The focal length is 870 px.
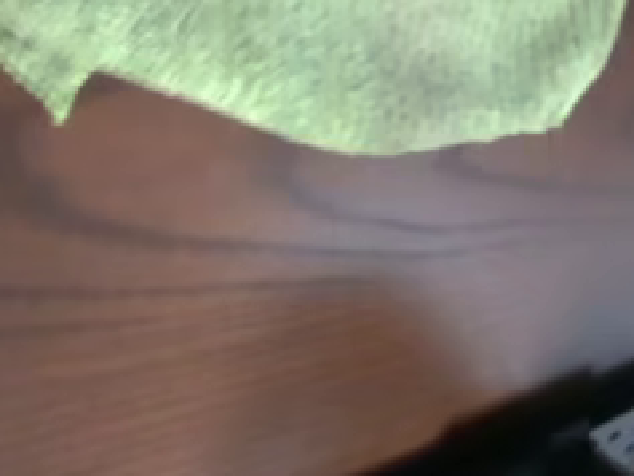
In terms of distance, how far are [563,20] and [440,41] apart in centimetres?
7.2

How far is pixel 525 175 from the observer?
39.5 centimetres

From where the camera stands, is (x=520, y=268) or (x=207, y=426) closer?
(x=207, y=426)

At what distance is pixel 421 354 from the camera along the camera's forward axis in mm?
395

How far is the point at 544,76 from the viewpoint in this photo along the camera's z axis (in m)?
0.351

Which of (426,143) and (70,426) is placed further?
(426,143)

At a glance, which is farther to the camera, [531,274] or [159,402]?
[531,274]

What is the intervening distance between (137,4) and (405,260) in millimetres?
177

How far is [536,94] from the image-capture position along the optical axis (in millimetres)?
350

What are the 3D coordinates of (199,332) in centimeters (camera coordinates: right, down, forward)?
(-3.9, 3.0, 28.0)

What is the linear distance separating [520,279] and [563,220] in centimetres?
3.6

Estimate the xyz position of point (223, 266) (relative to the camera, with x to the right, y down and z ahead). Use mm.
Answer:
(-30, 9, 275)

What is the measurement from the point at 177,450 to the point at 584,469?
0.915 ft

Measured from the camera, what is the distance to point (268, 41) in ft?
0.797

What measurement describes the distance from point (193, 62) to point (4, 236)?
0.066m

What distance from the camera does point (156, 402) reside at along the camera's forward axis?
11.06 inches

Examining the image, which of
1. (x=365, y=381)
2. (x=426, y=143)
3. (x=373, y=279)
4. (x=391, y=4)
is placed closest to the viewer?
(x=391, y=4)

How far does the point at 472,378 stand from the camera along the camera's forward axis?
1.458 feet

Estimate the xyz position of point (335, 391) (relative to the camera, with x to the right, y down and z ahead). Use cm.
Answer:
(0.6, 6.1, 35.6)

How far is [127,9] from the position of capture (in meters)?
0.205

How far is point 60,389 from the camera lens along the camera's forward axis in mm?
248

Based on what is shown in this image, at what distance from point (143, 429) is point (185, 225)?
7.3cm

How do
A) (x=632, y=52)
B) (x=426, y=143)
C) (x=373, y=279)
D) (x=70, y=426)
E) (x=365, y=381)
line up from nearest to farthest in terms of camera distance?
1. (x=70, y=426)
2. (x=426, y=143)
3. (x=373, y=279)
4. (x=365, y=381)
5. (x=632, y=52)
